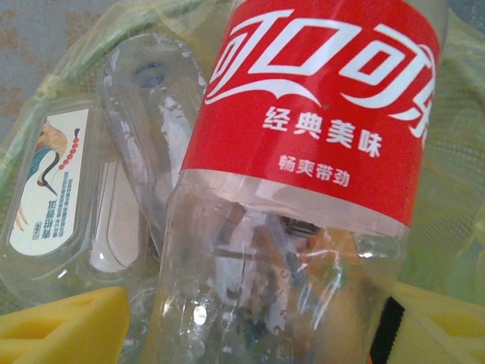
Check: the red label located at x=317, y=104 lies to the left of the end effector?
No.
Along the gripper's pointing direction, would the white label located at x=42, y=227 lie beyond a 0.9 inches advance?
Yes.
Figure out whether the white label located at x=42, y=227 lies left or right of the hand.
Left!
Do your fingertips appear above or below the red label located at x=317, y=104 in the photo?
Below.
